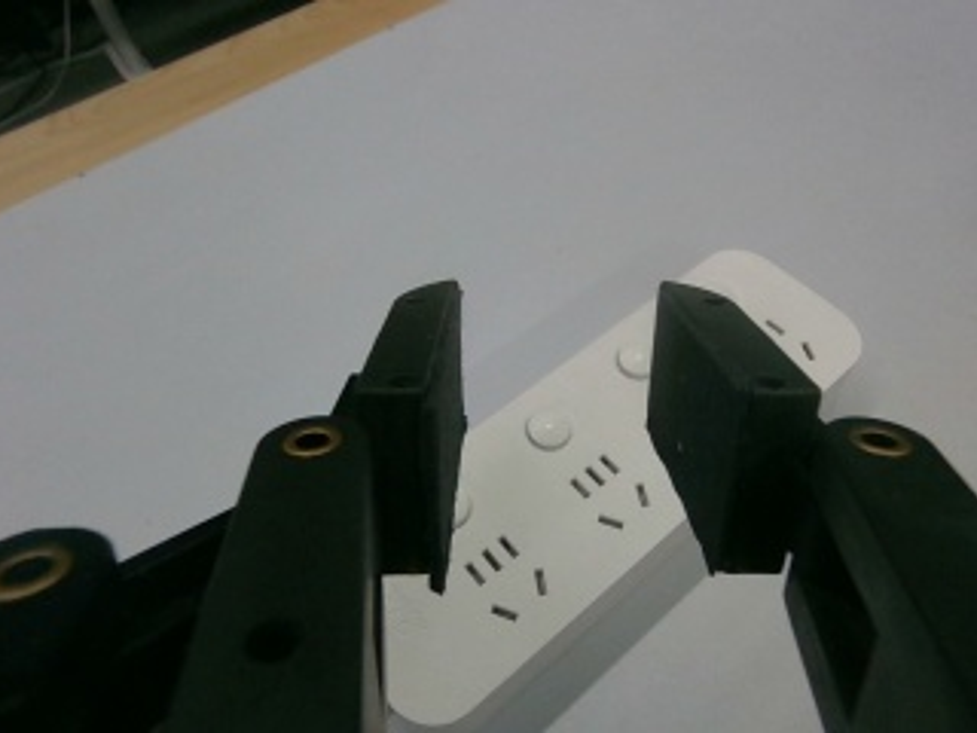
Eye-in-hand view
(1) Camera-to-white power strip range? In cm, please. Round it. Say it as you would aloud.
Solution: Twenty-one centimetres
